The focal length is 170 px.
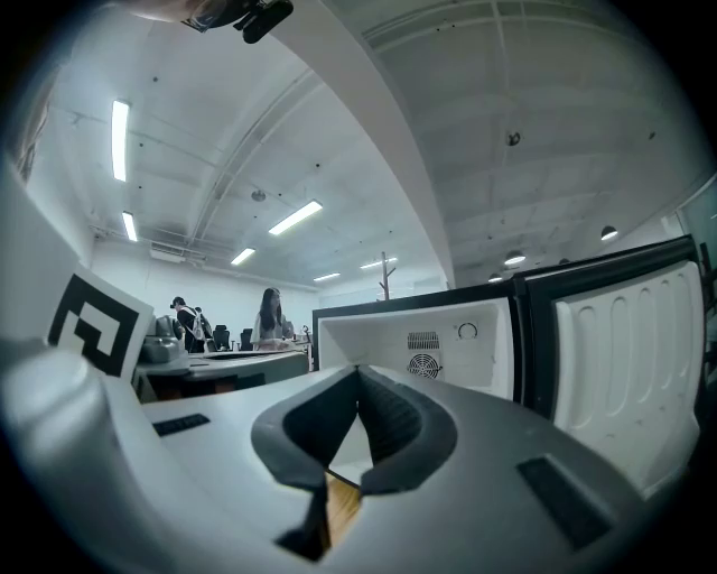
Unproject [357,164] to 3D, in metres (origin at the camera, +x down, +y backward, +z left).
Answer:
(-1.930, -2.382, 0.004)

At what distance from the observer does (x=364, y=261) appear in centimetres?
576.4

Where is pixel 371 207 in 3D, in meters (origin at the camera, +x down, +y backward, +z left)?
(-1.692, -3.537, -0.290)

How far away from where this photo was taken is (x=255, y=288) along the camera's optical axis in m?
5.190

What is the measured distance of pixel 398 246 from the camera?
526.0 centimetres

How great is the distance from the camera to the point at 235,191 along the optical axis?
249.0 centimetres

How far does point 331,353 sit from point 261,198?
7.647 ft

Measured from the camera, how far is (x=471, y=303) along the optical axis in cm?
21.2

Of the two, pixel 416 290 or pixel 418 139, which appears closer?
pixel 418 139

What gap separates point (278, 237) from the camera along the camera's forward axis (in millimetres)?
4322

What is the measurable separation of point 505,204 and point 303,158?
14.128 ft

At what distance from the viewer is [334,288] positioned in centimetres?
613.0

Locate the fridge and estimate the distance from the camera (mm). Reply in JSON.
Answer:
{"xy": [438, 338], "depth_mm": 408}

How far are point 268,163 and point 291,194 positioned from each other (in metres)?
0.821

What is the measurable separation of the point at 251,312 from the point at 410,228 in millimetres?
5531

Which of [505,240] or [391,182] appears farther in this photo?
[505,240]

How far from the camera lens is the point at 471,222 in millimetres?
3776

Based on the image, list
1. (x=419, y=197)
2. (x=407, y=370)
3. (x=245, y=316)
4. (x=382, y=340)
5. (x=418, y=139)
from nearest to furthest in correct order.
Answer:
1. (x=407, y=370)
2. (x=382, y=340)
3. (x=419, y=197)
4. (x=418, y=139)
5. (x=245, y=316)
